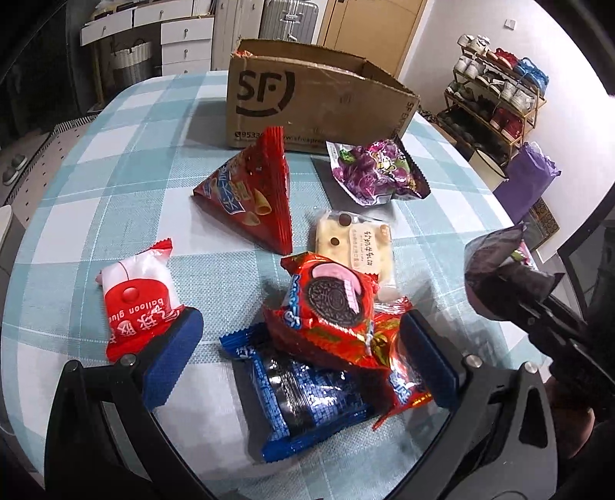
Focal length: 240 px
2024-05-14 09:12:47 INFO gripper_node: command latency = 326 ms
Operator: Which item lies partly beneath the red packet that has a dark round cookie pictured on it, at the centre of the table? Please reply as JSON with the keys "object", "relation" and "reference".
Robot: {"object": "blue packet", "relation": "under", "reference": "red packet with a dark round cookie pictured on it"}
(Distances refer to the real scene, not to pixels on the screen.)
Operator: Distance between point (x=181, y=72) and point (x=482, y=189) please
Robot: Approx. 67.9 inches
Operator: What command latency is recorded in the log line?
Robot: 326 ms
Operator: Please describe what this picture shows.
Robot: A black gripper is positioned over several colourful snack packets on a table with a checked cloth, with an open cardboard box at the back and a second gripper visible at the right.
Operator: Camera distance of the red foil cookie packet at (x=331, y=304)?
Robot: Approx. 4.0 inches
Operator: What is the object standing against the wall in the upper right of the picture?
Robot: It is a rack with several shelves of shoes.
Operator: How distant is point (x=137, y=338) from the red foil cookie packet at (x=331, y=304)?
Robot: Approx. 4.1 inches
